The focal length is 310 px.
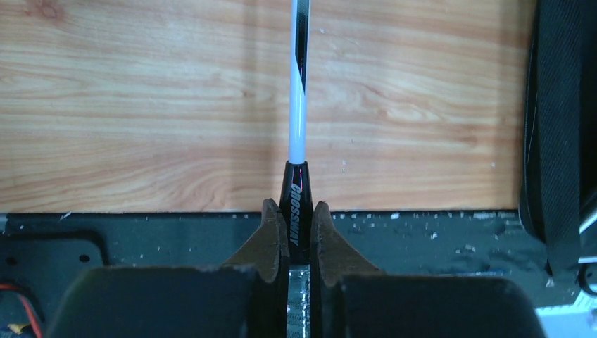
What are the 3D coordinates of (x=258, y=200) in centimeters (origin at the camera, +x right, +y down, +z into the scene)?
(-3.1, 1.9, 20.8)

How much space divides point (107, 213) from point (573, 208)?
1.098 feet

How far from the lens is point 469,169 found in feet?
0.748

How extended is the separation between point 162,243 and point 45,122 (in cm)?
9.9

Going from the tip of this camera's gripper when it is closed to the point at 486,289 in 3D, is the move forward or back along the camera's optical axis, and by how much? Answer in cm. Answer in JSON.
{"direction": "back", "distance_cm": 11.7}

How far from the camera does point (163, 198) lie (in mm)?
196

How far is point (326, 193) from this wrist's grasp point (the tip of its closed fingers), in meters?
0.068

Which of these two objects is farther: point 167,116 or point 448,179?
point 448,179

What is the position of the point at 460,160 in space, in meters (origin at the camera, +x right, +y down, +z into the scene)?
(0.115, -0.008, 0.223)

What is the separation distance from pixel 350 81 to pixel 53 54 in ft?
0.519

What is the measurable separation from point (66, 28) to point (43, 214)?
11.4 cm

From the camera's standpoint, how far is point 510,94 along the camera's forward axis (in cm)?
20.6

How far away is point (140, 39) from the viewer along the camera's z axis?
15.6cm

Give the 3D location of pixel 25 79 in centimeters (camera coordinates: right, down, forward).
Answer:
(-14.3, -4.7, 15.5)

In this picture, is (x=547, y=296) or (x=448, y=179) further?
(x=547, y=296)

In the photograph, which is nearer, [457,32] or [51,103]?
[51,103]

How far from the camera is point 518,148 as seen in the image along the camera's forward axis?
0.747 feet

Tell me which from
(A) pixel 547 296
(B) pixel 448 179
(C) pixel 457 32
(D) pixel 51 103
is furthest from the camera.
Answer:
(A) pixel 547 296

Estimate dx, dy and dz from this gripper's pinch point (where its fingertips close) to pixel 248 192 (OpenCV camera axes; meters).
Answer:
(-0.036, -0.004, 0.055)

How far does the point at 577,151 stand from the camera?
0.701 ft

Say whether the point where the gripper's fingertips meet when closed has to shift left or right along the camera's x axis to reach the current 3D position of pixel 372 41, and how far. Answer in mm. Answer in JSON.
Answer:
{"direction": "right", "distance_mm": 41}

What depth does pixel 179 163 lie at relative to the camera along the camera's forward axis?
188 millimetres

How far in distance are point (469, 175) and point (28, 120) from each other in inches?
11.25

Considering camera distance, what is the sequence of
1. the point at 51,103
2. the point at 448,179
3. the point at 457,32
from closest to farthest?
the point at 51,103
the point at 457,32
the point at 448,179

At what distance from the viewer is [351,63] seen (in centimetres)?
17.9

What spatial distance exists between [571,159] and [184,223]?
27.6 cm

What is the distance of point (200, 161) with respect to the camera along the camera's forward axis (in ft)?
0.623
